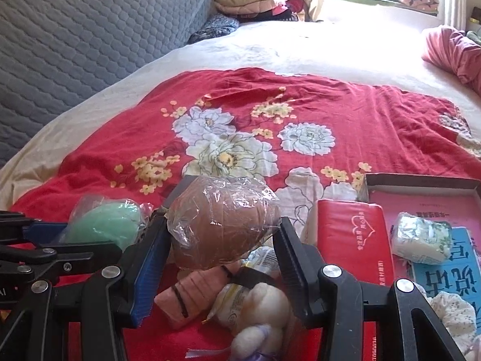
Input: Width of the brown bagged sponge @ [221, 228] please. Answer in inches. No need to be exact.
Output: about 2 inches
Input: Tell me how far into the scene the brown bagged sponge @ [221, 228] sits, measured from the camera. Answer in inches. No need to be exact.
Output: about 4 inches
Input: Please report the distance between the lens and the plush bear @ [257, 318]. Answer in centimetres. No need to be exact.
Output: about 16 centimetres
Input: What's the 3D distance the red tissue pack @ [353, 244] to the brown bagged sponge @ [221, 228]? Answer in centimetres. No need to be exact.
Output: about 13 centimetres
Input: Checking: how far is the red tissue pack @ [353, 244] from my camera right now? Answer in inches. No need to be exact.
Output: about 7 inches
